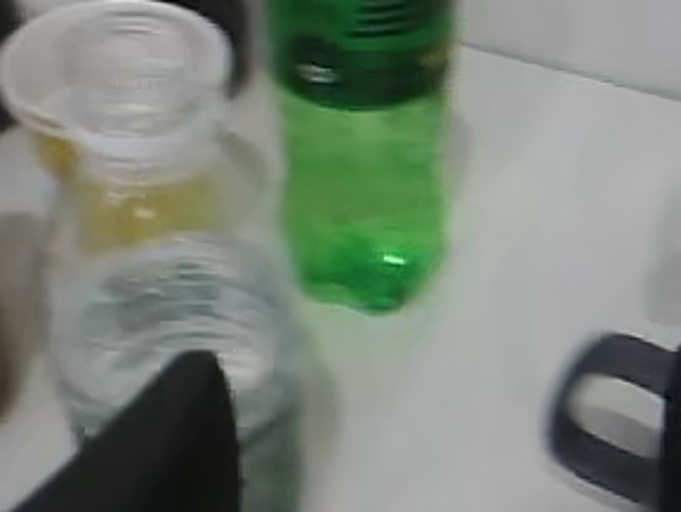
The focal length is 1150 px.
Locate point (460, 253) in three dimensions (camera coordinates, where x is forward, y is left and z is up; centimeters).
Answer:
(42.2, -4.4, 0.1)

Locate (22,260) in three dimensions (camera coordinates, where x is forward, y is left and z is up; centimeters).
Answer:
(42.7, 11.2, -0.1)

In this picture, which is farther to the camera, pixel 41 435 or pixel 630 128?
pixel 630 128

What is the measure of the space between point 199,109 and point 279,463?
3.80 inches

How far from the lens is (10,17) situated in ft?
1.548

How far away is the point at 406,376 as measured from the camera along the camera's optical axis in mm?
373

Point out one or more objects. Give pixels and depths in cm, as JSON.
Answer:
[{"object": "cestbon", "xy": [168, 286], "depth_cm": 24.5}]

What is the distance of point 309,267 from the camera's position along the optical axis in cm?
39.2

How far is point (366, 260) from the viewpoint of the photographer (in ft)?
1.268

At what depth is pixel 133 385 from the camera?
0.832 ft

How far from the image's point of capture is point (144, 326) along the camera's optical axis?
248 millimetres

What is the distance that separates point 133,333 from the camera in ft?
0.814

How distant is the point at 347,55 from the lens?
1.077 ft

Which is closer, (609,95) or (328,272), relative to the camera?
(328,272)

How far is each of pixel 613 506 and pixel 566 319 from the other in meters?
0.081

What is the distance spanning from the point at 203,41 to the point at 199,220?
0.122 feet

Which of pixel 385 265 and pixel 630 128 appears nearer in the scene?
pixel 385 265

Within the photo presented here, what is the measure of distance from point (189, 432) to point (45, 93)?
0.289 m
